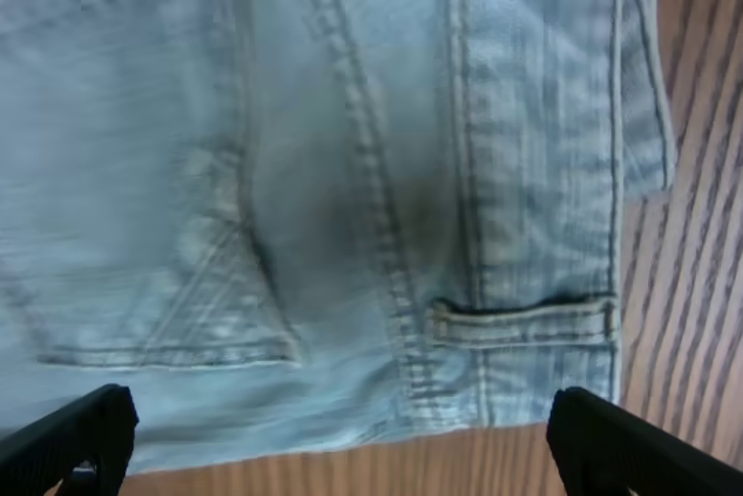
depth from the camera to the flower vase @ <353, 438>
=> Not in this picture
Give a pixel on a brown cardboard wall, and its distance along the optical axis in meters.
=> No brown cardboard wall in this image
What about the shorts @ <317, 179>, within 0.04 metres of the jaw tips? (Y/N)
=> N
